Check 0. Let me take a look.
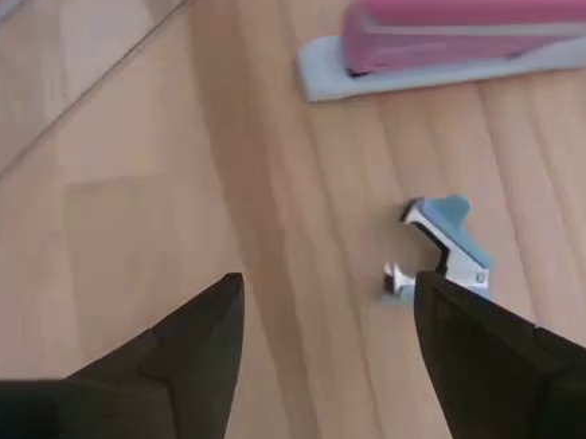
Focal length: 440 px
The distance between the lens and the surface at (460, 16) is 15.7 centimetres.
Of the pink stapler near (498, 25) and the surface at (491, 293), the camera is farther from the surface at (491, 293).
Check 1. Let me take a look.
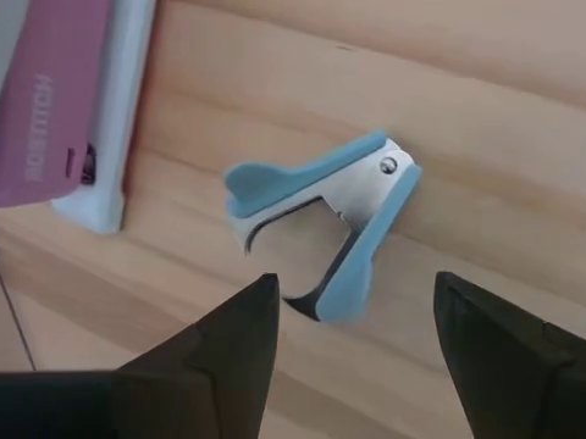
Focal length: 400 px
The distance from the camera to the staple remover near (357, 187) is 11.2 centimetres.
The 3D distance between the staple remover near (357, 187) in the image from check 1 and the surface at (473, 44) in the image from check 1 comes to 5.4 centimetres.
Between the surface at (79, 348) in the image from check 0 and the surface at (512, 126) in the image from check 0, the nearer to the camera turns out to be the surface at (79, 348) in the image from check 0.
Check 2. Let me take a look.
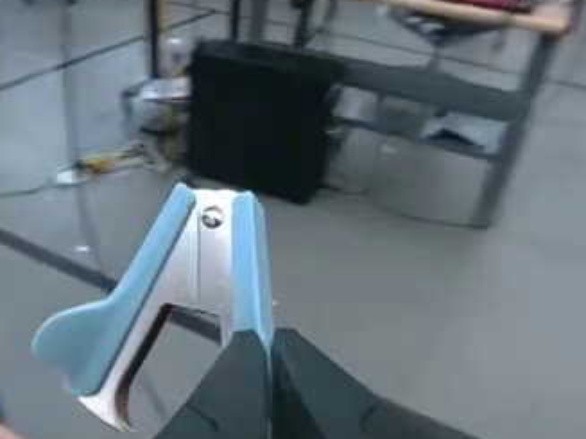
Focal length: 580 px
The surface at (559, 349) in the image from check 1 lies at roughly 6.1 centimetres from the camera.
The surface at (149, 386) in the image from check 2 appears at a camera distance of 160.0 centimetres.
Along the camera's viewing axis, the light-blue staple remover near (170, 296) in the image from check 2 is 12.1 centimetres out.
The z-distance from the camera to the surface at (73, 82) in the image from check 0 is 20.0 centimetres.
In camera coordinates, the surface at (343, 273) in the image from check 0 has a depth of 20.3 centimetres.
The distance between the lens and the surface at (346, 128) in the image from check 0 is 21.5 centimetres.
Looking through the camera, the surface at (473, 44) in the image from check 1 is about 11.0 centimetres away.
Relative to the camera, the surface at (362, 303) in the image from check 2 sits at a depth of 206.0 centimetres.
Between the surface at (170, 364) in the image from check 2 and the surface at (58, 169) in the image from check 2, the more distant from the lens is the surface at (58, 169) in the image from check 2.
